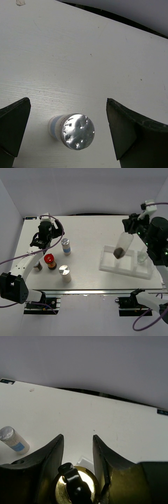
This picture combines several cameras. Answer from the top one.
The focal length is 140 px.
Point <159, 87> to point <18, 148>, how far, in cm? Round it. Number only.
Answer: 54
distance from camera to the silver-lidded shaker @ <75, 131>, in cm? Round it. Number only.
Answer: 22
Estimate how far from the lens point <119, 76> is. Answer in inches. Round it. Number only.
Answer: 18
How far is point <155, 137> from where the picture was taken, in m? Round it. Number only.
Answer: 0.06
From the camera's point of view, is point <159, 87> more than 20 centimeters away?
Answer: Yes.
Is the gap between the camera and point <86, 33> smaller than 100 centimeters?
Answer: Yes.
